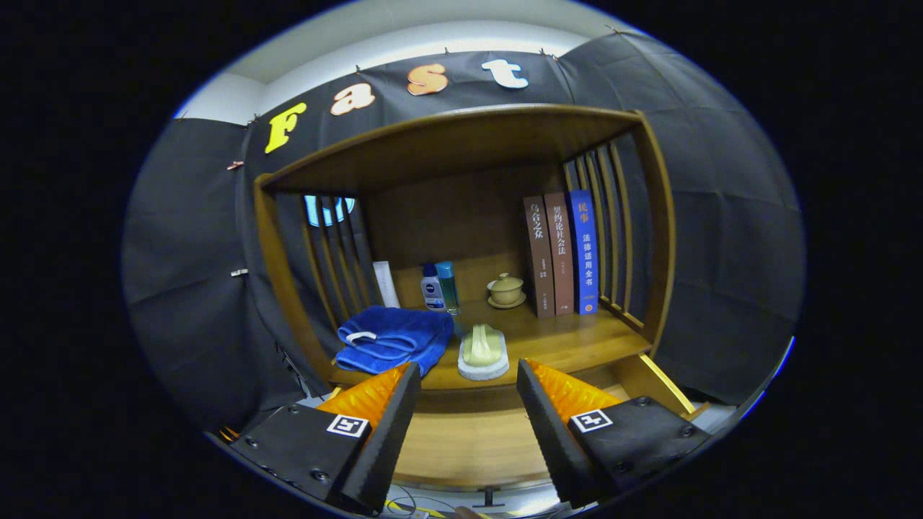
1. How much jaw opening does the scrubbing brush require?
7.0 centimeters.
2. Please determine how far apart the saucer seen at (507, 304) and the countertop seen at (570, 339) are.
18.7 centimeters.
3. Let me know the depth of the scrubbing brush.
30.3 centimeters.
